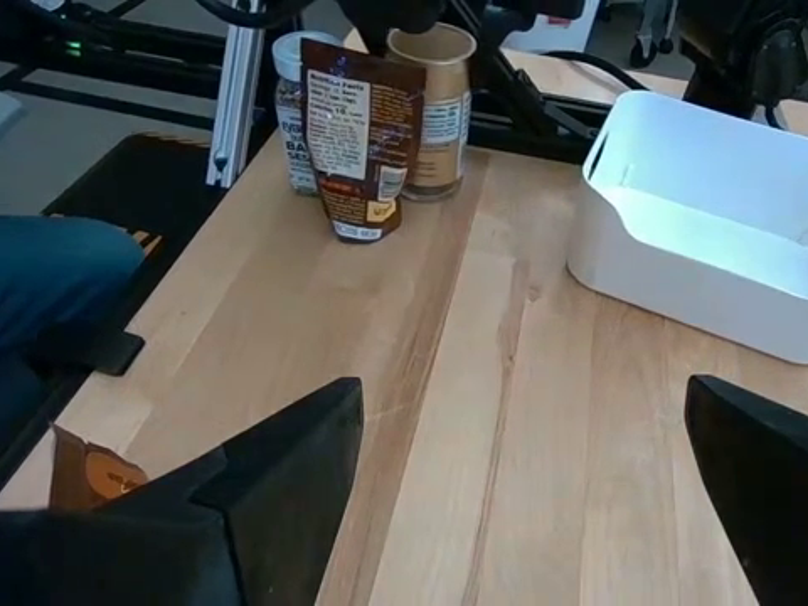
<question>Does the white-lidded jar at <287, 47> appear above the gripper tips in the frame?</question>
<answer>Yes</answer>
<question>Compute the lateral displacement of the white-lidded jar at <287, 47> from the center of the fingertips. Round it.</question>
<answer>Left by 5 in</answer>
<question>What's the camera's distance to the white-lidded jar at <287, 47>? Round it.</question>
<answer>13 in</answer>
